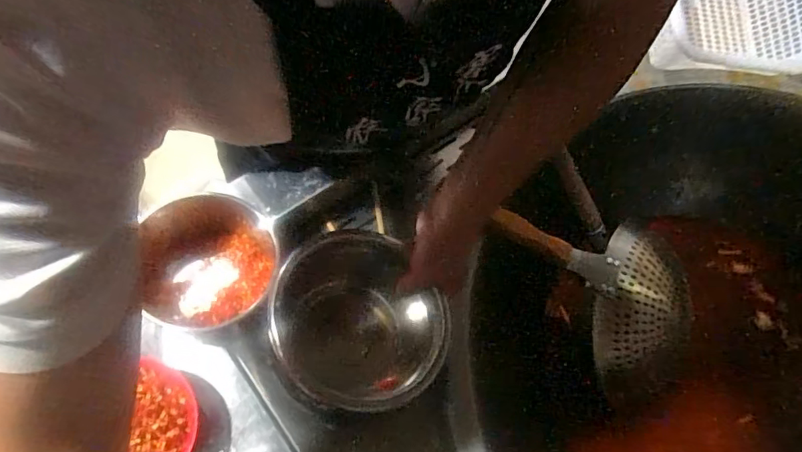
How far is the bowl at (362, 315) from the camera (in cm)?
60.3
